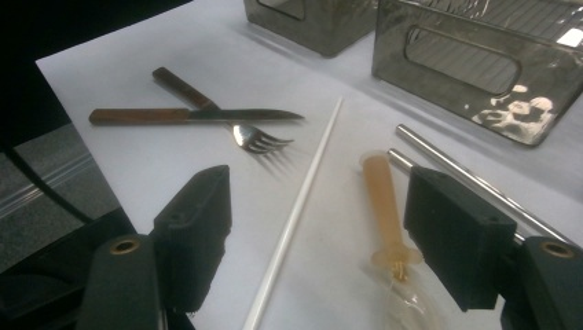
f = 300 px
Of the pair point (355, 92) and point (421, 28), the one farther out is point (355, 92).
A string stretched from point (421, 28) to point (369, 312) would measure 20.0cm.
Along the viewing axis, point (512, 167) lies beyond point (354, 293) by 4.3cm.
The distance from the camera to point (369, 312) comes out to 16.0cm.
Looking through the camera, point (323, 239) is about 18.9cm away.
